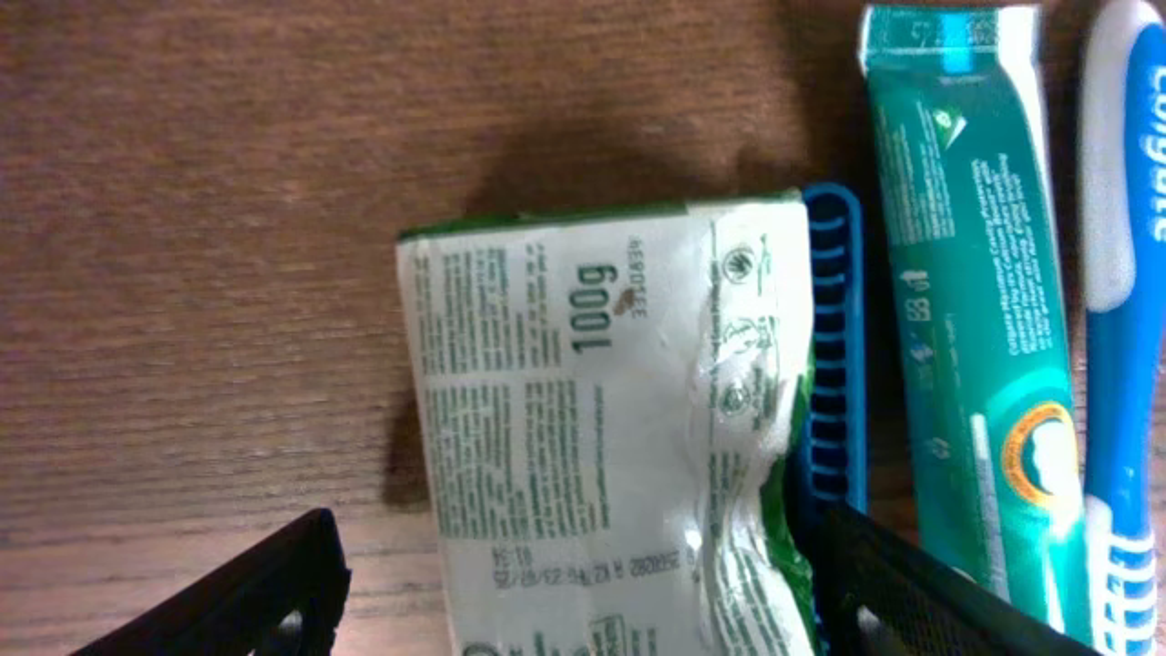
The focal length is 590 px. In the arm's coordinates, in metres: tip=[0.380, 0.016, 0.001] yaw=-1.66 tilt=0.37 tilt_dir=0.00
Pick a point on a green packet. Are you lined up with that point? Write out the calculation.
Green packet: at (613, 325)
Where the gripper would land: (578, 538)
Offset right in the image ≈ 0.005 m
Offset up in the image ≈ 0.036 m
Image right, in the arm's axes = (cos(yaw), sin(yaw)) = (cos(-1.66), sin(-1.66)) = (-0.089, -0.996)
Image up, in the arm's axes = (-sin(yaw), cos(yaw)) = (0.996, -0.089)
Move = offset right * image right + offset up * image up = 0.005 * (-0.089, -0.996) + 0.036 * (0.996, -0.089) = (0.035, -0.008) m
Goal = tip + move = (0.380, 0.016) + (0.035, -0.008) = (0.415, 0.008) m
Length of the move = sqrt(0.035^2 + (-0.008)^2) = 0.036 m
Lined up (within 0.02 m)? 0.036 >= 0.02, so no
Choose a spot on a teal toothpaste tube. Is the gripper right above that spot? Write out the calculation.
Teal toothpaste tube: at (950, 57)
Where the gripper would land: (578, 538)
Offset right in the image ≈ 0.056 m
Offset up in the image ≈ 0.076 m
Image right, in the arm's axes = (cos(yaw), sin(yaw)) = (cos(-1.66), sin(-1.66)) = (-0.089, -0.996)
Image up, in the arm's axes = (-sin(yaw), cos(yaw)) = (0.996, -0.089)
Move = offset right * image right + offset up * image up = 0.056 * (-0.089, -0.996) + 0.076 * (0.996, -0.089) = (0.071, -0.063) m
Goal = tip + move = (0.380, 0.016) + (0.071, -0.063) = (0.451, -0.047) m
Length of the move = sqrt(0.071^2 + (-0.063)^2) = 0.095 m
Lined up (within 0.02 m)? 0.095 >= 0.02, so no
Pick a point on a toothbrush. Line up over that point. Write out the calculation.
Toothbrush: at (1123, 90)
Where the gripper would land: (578, 538)
Offset right in the image ≈ 0.083 m
Offset up in the image ≈ 0.072 m
Image right, in the arm's axes = (cos(yaw), sin(yaw)) = (cos(-1.66), sin(-1.66)) = (-0.089, -0.996)
Image up, in the arm's axes = (-sin(yaw), cos(yaw)) = (0.996, -0.089)
Move = offset right * image right + offset up * image up = 0.083 * (-0.089, -0.996) + 0.072 * (0.996, -0.089) = (0.064, -0.089) m
Goal = tip + move = (0.380, 0.016) + (0.064, -0.089) = (0.444, -0.073) m
Length of the move = sqrt(0.064^2 + (-0.089)^2) = 0.110 m
Lined up before moving (within 0.02 m)? 0.110 >= 0.02, so no
